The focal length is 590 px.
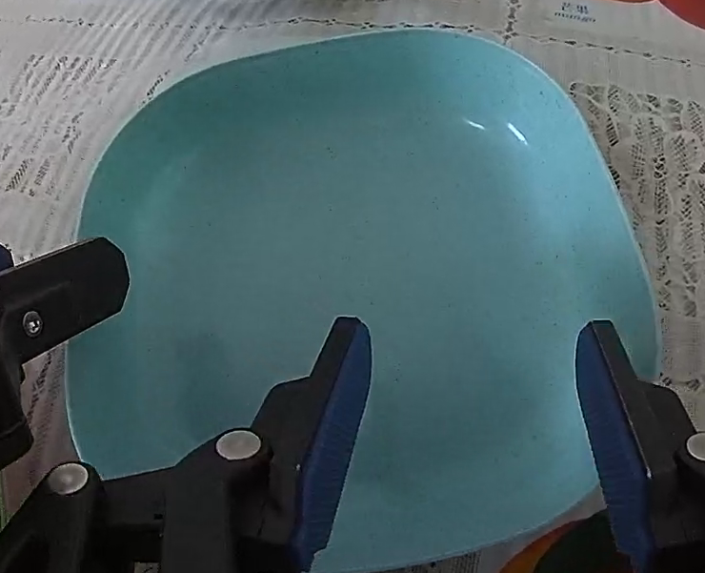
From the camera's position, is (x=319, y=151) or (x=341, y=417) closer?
(x=341, y=417)

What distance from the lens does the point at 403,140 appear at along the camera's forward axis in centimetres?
17.3

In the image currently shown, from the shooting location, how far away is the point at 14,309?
0.108 meters

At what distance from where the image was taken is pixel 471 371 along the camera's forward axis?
0.481ft

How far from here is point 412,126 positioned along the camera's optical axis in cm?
17.3

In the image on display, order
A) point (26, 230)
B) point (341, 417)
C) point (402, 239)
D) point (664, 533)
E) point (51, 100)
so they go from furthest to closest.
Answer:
1. point (51, 100)
2. point (26, 230)
3. point (402, 239)
4. point (341, 417)
5. point (664, 533)

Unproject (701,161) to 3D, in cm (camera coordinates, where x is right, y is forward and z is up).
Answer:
(11.4, 16.5, 3.9)

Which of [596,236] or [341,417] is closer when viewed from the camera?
[341,417]

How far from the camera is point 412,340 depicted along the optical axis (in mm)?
153

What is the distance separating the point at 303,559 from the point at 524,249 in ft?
0.356

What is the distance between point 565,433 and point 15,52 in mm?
289

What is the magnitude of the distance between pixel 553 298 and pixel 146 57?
0.616 ft

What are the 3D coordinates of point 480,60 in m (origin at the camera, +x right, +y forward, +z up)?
(0.036, 0.159, 0.065)

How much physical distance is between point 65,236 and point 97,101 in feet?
0.207

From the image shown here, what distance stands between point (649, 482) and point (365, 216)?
0.115 metres

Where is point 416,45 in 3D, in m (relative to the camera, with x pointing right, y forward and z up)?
(0.018, 0.164, 0.071)

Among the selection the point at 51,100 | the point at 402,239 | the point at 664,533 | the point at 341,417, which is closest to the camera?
the point at 664,533

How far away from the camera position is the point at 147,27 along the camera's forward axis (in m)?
0.234

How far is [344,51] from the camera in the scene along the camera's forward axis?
16.7 cm

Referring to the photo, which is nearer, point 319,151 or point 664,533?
point 664,533

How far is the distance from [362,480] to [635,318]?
76 mm

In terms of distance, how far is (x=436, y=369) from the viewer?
0.488 ft

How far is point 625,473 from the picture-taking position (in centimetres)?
7.7
